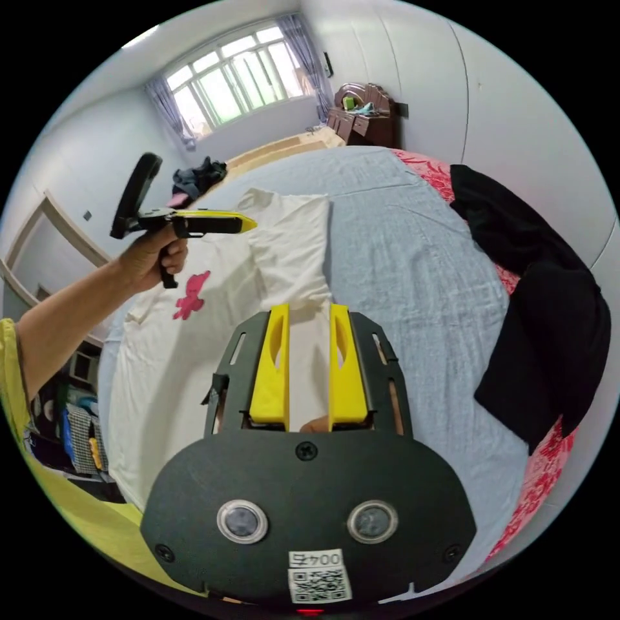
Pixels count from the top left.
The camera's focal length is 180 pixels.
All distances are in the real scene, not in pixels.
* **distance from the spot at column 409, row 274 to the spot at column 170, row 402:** 498 millimeters
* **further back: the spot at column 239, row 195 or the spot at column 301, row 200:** The spot at column 239, row 195
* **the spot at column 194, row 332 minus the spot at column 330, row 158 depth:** -243 millimeters
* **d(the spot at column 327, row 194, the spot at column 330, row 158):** 324 millimeters
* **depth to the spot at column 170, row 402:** 266 millimeters
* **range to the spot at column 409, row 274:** 272 millimeters
